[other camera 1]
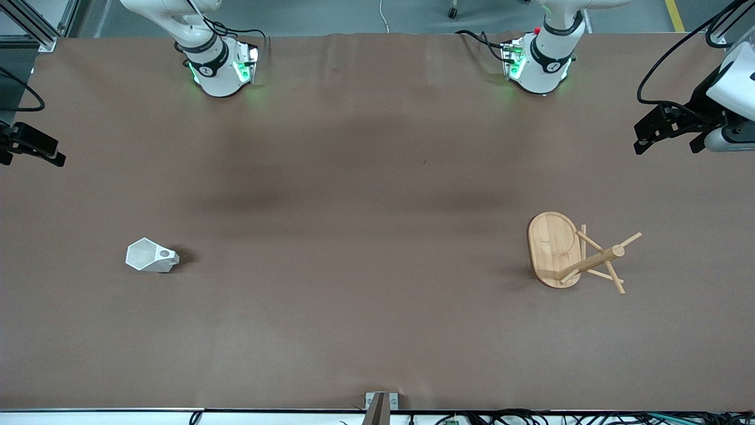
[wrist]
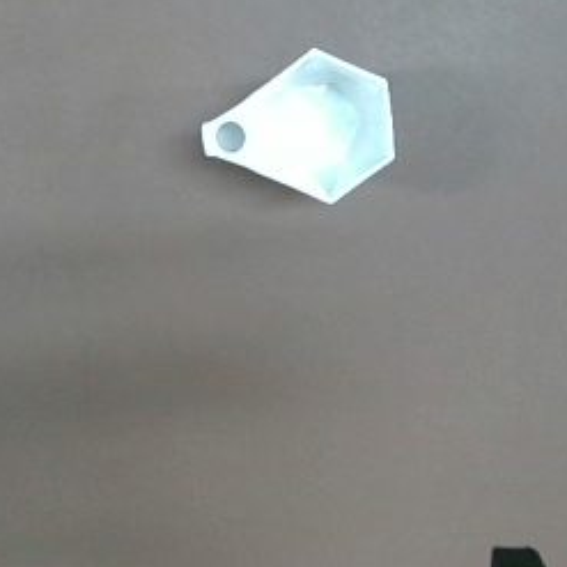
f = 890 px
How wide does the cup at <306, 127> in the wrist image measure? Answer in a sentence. A grasp on the cup at <306, 127> in the wrist image requires a jaw opening of about 4.0 inches.
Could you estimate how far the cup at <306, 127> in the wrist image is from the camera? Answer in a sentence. The cup at <306, 127> in the wrist image sits 23.1 inches from the camera.
